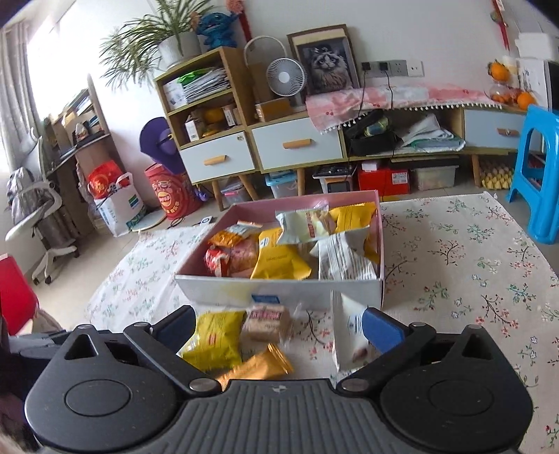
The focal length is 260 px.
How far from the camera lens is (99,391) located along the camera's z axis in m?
0.043

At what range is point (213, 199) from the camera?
5.030 ft

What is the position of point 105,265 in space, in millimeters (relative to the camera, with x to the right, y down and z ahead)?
(-1046, 113, 1289)

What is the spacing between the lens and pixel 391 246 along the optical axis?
0.328m

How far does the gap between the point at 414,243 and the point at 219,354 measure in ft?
0.912

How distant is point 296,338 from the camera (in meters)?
0.250

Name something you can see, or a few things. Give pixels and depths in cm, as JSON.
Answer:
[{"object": "pink-lined cardboard box", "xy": [280, 290], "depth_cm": 26.5}]

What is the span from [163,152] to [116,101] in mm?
696

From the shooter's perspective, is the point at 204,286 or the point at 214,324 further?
the point at 204,286

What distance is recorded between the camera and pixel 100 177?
133.9cm

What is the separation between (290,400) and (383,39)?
4.533 feet

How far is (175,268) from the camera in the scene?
0.427 m

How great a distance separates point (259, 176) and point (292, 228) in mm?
1020

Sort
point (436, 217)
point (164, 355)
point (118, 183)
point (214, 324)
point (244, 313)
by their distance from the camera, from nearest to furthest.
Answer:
1. point (164, 355)
2. point (214, 324)
3. point (244, 313)
4. point (436, 217)
5. point (118, 183)

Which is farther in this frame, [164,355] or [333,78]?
[333,78]

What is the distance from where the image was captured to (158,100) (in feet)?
4.063

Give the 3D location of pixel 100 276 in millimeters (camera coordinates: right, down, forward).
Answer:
(-1017, 165, 1205)

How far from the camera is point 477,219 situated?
32.0cm
